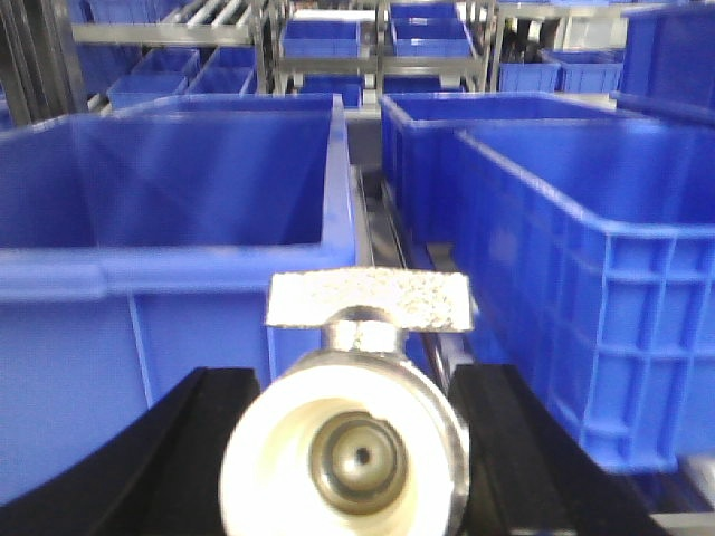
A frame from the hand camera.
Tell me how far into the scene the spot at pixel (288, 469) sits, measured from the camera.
3.4 inches.
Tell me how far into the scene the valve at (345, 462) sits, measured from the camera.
3.7 inches.
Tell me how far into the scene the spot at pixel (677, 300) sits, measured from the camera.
12.5 inches.
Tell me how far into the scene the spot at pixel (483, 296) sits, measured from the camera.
21.5 inches.
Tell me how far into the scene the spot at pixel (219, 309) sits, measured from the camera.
10.1 inches.
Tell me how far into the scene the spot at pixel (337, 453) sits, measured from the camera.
3.7 inches.
